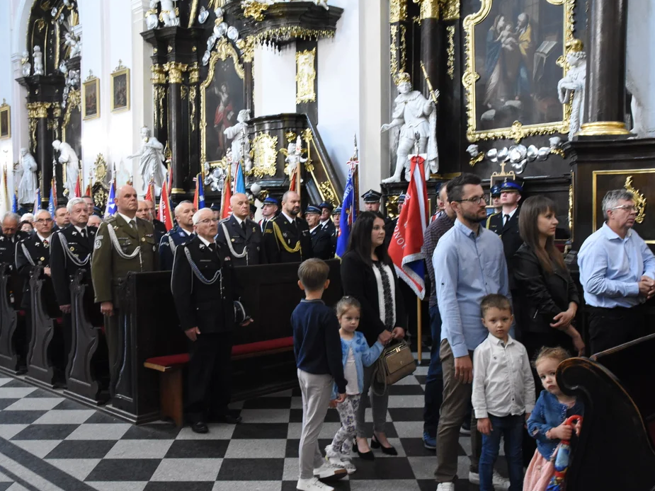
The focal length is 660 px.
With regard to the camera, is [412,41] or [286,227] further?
[412,41]

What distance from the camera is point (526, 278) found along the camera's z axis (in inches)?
149

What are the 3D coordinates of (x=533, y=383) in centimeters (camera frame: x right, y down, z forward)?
(98, 66, 320)

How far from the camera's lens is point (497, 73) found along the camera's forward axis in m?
8.80

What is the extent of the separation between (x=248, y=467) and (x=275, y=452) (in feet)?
0.97

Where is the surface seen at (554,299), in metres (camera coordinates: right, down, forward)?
(1.28, 0.31, 3.80)

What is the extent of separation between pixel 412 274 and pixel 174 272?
73.7 inches

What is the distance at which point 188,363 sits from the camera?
16.3 feet

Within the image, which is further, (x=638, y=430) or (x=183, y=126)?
(x=183, y=126)

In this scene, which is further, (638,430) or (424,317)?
(424,317)

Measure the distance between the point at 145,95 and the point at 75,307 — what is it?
967 centimetres

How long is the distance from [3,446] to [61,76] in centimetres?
1574

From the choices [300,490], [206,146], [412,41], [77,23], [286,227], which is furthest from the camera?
[77,23]

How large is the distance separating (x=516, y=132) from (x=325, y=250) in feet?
9.50

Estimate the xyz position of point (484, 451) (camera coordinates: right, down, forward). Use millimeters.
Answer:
(767, 1005, 3268)

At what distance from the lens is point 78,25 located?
16680mm

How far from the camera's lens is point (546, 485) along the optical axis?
285 centimetres

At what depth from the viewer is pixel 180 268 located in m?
4.77

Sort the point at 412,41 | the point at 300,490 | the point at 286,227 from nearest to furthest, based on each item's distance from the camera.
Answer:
the point at 300,490 → the point at 286,227 → the point at 412,41

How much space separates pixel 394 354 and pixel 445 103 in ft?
19.8

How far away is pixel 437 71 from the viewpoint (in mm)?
9224

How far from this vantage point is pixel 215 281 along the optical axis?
486 cm

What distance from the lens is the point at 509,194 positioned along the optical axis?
6.04 m
